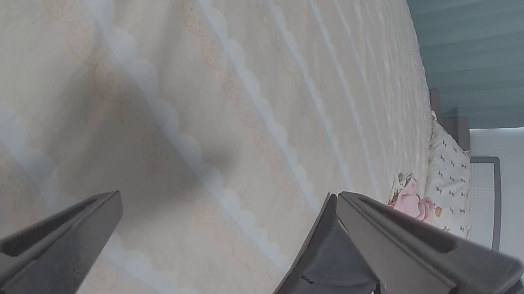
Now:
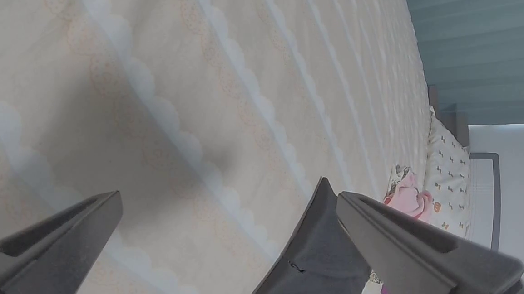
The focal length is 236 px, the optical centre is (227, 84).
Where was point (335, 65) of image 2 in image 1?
[343, 83]
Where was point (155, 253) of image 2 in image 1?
[181, 274]
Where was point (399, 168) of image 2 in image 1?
[401, 176]
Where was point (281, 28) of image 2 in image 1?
[293, 53]
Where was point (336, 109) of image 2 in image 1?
[343, 126]
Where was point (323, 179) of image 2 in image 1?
[331, 195]
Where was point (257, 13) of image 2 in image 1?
[271, 41]
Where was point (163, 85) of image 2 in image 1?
[187, 122]
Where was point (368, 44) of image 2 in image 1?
[373, 58]
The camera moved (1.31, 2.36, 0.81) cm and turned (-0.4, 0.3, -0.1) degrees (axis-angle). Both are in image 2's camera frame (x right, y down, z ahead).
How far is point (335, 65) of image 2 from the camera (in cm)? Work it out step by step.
In image 1: (343, 83)
Lens distortion: too large to triangulate
Depth by eye ≈ 30.4 cm
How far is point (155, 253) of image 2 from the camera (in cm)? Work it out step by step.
In image 1: (181, 274)
Lens distortion: too large to triangulate
Depth by eye ≈ 13.1 cm
